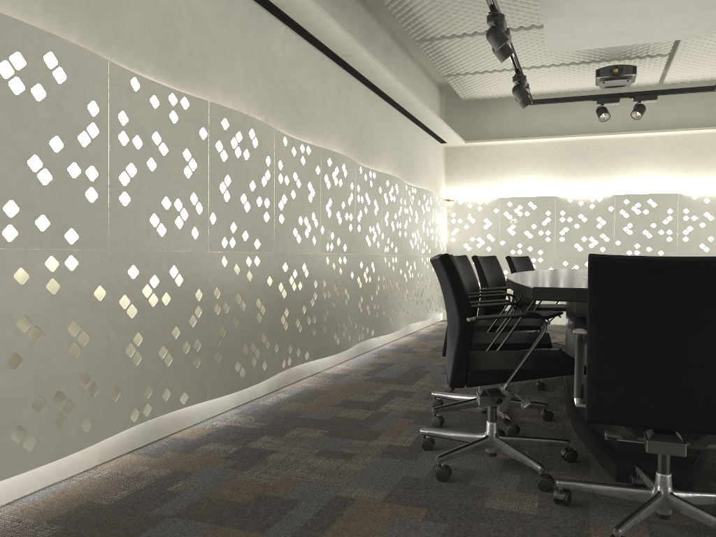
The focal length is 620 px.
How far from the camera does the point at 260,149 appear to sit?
3083mm

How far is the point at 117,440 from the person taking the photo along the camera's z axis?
7.46 ft

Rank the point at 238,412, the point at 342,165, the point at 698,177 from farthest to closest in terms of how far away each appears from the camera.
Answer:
the point at 698,177 > the point at 342,165 > the point at 238,412

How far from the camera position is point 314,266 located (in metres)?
3.71

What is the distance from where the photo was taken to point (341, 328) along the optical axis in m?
4.12

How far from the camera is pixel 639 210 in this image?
656 cm

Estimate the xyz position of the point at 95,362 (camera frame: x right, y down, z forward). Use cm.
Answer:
(-88, 32, 209)

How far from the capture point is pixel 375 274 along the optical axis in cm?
477

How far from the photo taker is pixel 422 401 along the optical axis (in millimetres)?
3182

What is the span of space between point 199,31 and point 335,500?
203cm

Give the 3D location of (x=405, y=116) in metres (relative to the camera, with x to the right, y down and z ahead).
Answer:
(0.44, -1.39, 5.66)

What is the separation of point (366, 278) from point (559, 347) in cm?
155

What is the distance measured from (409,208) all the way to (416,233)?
300 mm

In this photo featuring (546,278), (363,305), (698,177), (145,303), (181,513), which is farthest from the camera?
(698,177)

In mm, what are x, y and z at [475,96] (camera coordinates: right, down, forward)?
(1274, -1874, 6742)

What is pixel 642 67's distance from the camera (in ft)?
18.6

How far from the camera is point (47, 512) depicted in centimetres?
178

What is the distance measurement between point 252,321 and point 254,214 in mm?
530

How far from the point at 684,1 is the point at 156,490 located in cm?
355

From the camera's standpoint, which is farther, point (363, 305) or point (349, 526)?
point (363, 305)

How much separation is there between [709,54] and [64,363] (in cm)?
560

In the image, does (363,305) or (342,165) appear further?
(363,305)

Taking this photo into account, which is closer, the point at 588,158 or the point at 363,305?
the point at 363,305
